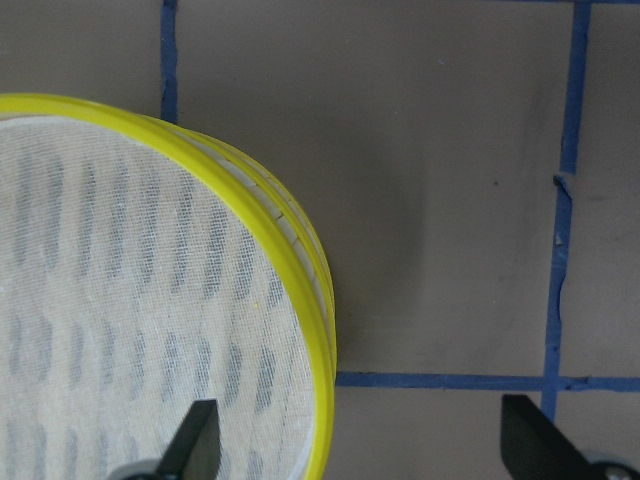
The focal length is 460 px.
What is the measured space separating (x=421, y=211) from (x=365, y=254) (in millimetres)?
40

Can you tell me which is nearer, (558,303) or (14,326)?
(14,326)

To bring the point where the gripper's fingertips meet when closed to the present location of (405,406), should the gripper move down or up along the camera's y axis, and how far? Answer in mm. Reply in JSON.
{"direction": "down", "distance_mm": 42}

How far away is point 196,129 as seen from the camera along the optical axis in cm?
25.8

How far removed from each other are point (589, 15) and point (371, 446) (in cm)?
27.6

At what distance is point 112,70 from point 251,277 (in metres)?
0.143

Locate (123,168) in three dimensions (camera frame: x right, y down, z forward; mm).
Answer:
(-92, -34, 216)

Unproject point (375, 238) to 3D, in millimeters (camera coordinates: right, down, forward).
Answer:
(31, -2, 267)

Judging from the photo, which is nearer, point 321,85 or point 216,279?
point 216,279

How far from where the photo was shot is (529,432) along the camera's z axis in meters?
0.125

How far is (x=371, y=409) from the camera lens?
0.281 meters

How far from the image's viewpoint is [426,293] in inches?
10.69

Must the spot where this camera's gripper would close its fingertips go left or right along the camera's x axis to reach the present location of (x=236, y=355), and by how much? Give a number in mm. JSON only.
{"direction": "left", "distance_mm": 53}

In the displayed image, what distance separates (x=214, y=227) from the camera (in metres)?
0.217

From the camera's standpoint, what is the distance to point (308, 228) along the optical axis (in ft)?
0.806

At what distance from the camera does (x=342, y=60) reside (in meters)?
0.254

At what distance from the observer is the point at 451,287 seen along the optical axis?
271 mm

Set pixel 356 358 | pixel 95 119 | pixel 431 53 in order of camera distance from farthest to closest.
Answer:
pixel 356 358 > pixel 431 53 > pixel 95 119

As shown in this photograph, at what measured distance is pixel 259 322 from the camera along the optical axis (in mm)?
221

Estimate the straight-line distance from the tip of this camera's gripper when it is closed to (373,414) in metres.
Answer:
0.131

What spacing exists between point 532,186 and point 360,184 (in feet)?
0.320

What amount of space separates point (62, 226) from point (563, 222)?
10.59 inches

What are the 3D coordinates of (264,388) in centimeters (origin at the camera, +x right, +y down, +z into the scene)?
(-2.7, 7.1, 22.3)

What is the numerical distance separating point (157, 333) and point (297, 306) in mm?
95

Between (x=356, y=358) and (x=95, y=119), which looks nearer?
(x=95, y=119)

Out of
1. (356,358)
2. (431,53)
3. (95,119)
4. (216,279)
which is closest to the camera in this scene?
(95,119)

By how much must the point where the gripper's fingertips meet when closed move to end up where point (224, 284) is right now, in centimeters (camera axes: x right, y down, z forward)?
(-5.9, -3.7, 6.3)
